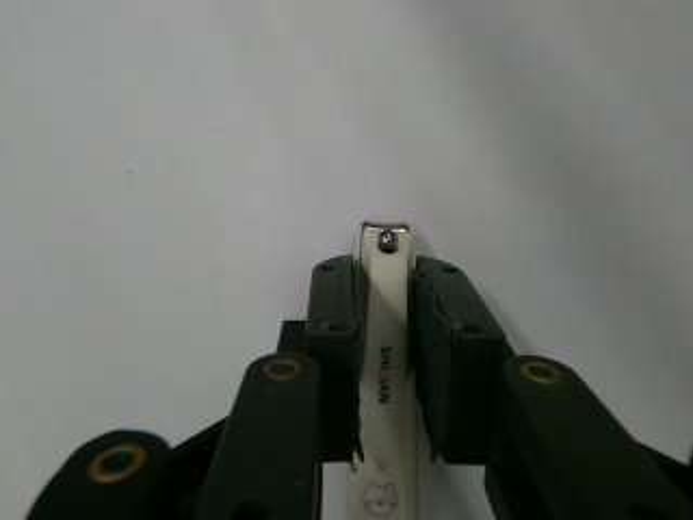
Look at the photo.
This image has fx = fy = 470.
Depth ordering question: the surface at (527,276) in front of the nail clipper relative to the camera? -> no
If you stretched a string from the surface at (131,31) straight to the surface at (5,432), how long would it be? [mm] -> Roughly 118 mm.
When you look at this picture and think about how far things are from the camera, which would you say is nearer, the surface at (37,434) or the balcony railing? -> I'd need a view that shows the balcony railing, and this one doesn't.
